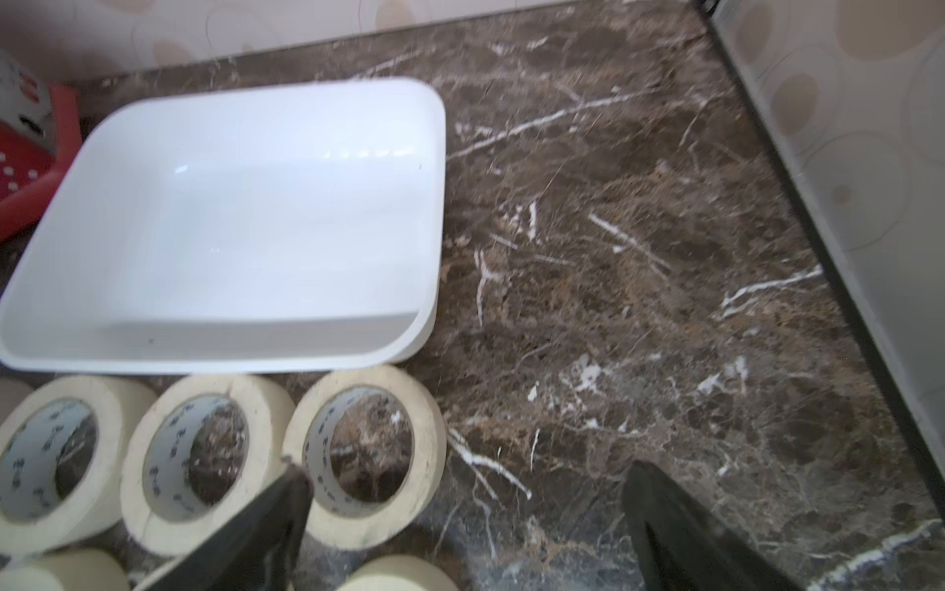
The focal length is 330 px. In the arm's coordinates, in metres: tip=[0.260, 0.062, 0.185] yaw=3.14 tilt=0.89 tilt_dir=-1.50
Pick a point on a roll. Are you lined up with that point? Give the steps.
Roll: at (349, 524)
Going straight down, the gripper lands at: (493, 464)
Gap right in the picture ≈ -0.093 m
Gap up in the picture ≈ -0.032 m
Picture right, in the arm's axes = (cos(yaw), sin(yaw)) = (cos(3.14), sin(3.14)) = (-1.000, 0.002)
Picture up, in the arm's axes = (-sin(yaw), cos(yaw)) = (-0.002, -1.000)
Move = gap right × picture right + gap up × picture up = -0.093 × (-1.000, 0.002) + (-0.032) × (-0.002, -1.000) = (0.093, 0.032) m
Target = tip + move = (0.260, 0.062) + (0.093, 0.032) = (0.353, 0.094) m
Length of the move = √(0.093² + 0.032²) = 0.098 m
Lined up (within 0.02 m)? 0.098 ≥ 0.02, so no
